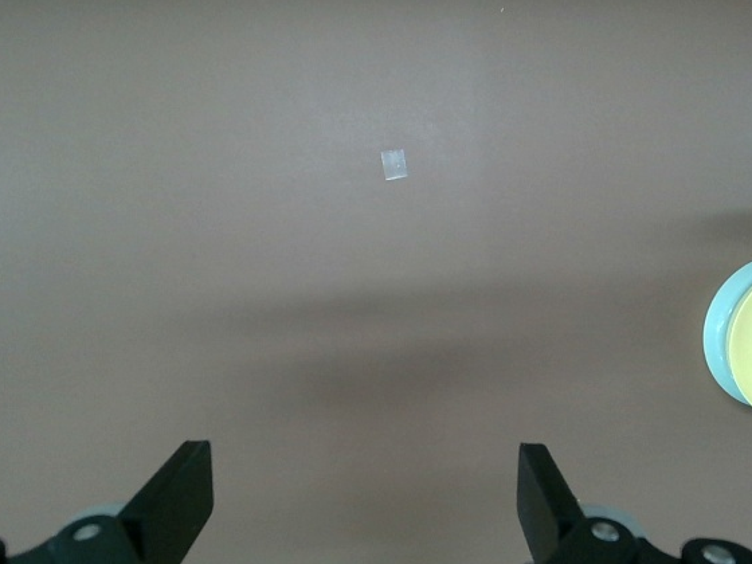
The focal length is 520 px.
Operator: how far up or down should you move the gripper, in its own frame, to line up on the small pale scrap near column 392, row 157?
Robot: Up by 0.134 metres
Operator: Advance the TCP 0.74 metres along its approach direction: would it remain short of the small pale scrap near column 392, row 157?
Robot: No
